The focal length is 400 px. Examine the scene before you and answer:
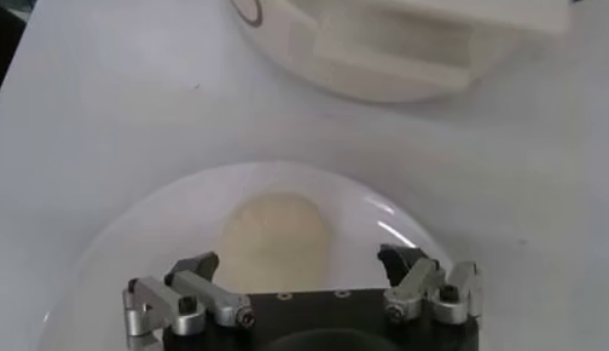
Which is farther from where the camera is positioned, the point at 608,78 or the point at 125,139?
the point at 608,78

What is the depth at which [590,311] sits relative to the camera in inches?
13.19

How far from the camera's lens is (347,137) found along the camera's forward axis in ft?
1.110

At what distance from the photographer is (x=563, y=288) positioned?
13.24 inches

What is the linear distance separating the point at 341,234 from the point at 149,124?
17.7 cm

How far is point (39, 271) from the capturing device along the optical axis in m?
0.280

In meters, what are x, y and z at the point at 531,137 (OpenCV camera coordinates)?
(0.200, -0.034, 0.362)

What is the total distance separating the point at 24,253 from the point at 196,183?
13.7cm

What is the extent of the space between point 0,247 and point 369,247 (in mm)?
275

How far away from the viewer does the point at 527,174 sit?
1.161 feet

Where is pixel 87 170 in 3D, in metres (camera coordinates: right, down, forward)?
(-0.170, -0.004, 0.300)

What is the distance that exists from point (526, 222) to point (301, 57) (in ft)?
0.760

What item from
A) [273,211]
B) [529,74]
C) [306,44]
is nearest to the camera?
[306,44]

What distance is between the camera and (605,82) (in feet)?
1.263

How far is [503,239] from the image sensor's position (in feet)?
1.110

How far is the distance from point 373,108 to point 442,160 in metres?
0.073

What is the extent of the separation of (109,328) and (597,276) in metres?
0.385

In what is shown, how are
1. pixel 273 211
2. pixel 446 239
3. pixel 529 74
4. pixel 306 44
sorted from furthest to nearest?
pixel 529 74 > pixel 446 239 > pixel 273 211 > pixel 306 44

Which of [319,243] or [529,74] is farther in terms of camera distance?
[529,74]

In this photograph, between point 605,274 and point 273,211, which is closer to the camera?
point 273,211

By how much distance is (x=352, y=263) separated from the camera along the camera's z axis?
30.6cm

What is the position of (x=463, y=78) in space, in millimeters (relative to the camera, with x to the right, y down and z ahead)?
(84, -52, 215)

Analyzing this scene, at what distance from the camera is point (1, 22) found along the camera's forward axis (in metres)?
0.689
